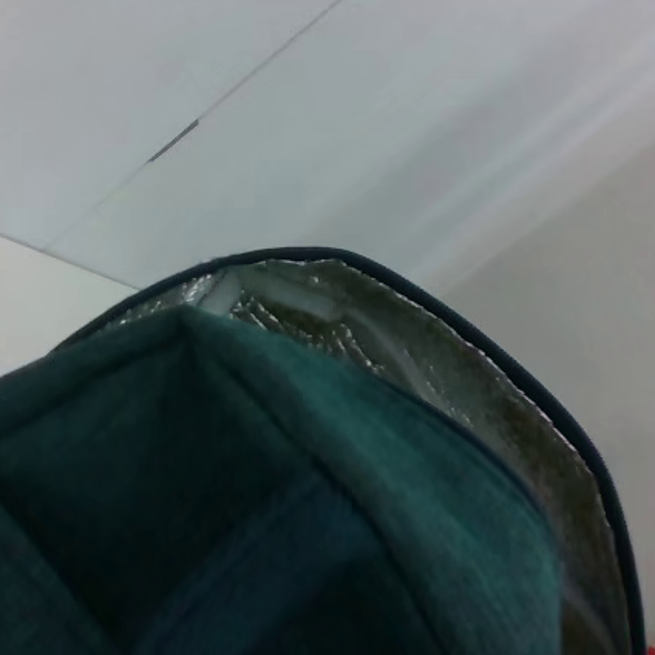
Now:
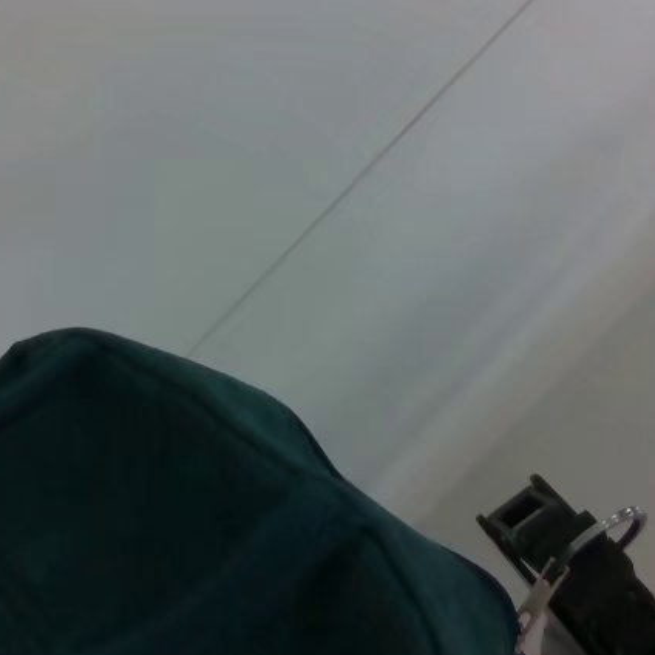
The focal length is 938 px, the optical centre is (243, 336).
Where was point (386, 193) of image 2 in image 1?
out of view
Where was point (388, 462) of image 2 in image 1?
[411, 248]
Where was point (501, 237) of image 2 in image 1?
[598, 4]
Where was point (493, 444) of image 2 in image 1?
[520, 239]
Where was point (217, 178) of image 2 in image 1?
out of view
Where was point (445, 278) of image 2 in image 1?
[524, 47]
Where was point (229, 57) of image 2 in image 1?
out of view
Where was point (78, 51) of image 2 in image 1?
out of view
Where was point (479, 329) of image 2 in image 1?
[542, 113]
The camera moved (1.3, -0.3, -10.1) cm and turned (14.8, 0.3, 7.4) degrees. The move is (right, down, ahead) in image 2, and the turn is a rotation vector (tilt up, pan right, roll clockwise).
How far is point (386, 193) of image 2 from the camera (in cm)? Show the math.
In image 1: out of view, so can't triangulate
Estimated depth ≈ 77.9 cm
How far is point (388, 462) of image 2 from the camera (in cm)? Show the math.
In image 1: (411, 248)
Lens distortion: small
Without the rotation = (411, 248) rotated by (-14.8, -0.3, -7.4) degrees = (410, 470)
Parallax in x = 410 - 388 = 22 px
Pixels from centre = 410 - 243 = 167 px
Depth = (focal length * move right - pixels from centre * move ahead) / parallax = (938 * 1.3 - 167 * (-10.1)) / 22 = (1219.4 - (-1686.7)) / 22 = 2906.1 / 22 = 132.1 cm
